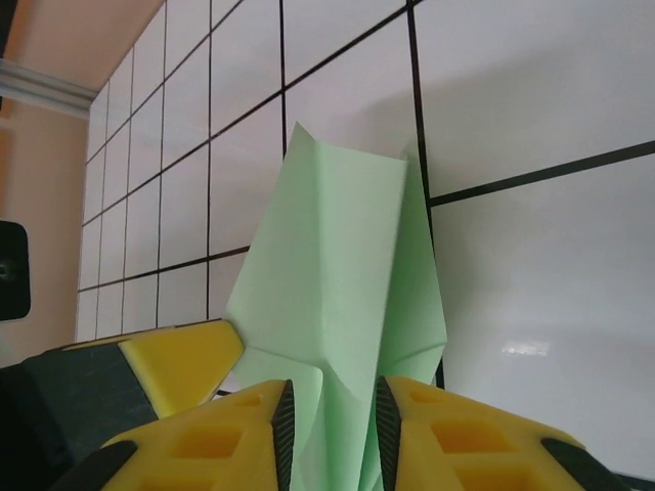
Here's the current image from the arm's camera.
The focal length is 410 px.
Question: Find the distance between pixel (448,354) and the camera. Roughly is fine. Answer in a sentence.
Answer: From the viewpoint of this photo, pixel (448,354) is 7 in away.

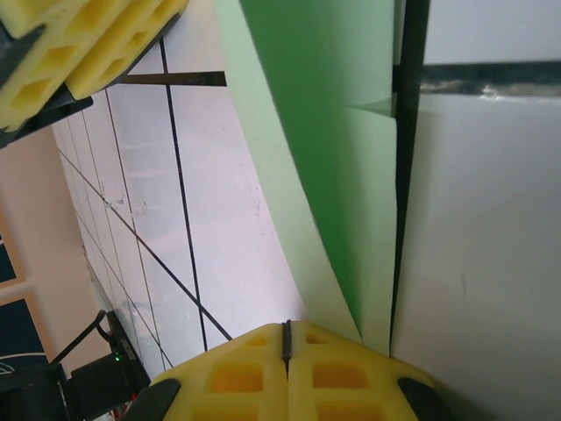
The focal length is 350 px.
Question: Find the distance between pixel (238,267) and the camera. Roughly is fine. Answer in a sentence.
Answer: From the viewpoint of this photo, pixel (238,267) is 5 in away.

